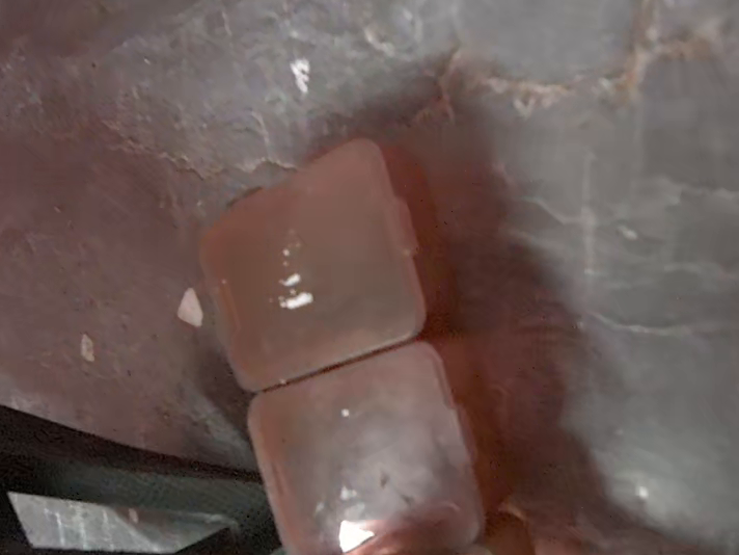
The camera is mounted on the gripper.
Question: Estimate how far from the lens the spot at pixel (484, 79) is.
A. 47.5 centimeters
B. 23.1 centimeters
C. 11.3 centimeters
Answer: C

Question: Can you tell if the spot at pixel (642, 447) is more than 6 centimeters away from the camera?
A. No
B. Yes
Answer: B

Question: Depth estimate for the pill box at pixel (352, 464), please.
A. 10.7 centimeters
B. 20.3 centimeters
Answer: A

